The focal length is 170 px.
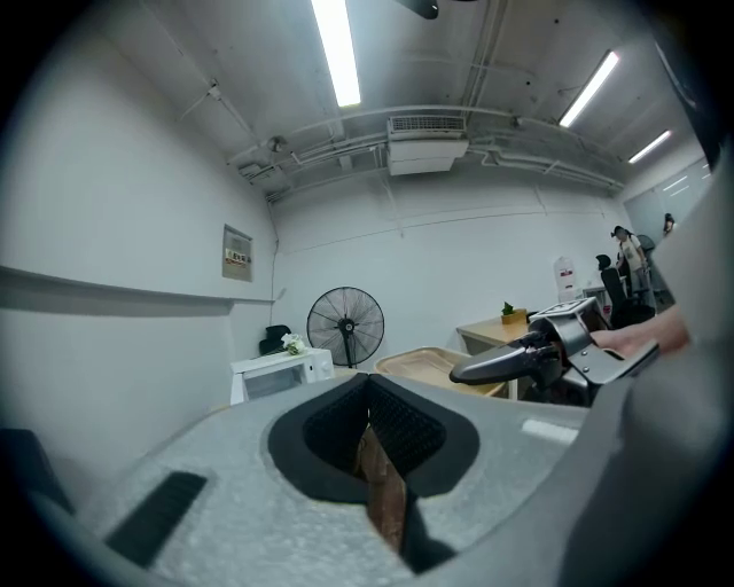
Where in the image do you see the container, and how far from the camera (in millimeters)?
(430, 364), 230 millimeters

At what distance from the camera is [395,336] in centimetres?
203.1

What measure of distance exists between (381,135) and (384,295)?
1940 millimetres

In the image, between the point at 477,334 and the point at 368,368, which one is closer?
the point at 477,334

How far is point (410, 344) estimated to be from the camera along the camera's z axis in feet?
6.60

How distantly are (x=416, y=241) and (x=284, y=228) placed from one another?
1.83 meters

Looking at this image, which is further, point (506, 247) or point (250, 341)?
point (506, 247)

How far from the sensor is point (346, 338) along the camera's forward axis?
5.585 feet

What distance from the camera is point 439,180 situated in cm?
215.9

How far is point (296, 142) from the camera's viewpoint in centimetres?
156.4

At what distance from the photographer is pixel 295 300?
215.4cm

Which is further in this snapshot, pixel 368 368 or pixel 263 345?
pixel 368 368

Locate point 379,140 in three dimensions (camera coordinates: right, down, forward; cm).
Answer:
(14.4, -180.0, 169.2)

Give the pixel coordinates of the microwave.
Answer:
(281, 373)

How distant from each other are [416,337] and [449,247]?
4.020 ft

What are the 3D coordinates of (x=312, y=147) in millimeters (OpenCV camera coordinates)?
(-643, -1695, 1656)

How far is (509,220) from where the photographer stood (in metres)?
2.02

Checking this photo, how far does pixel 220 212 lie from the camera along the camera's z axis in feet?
4.29

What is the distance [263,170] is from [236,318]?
1.74 metres
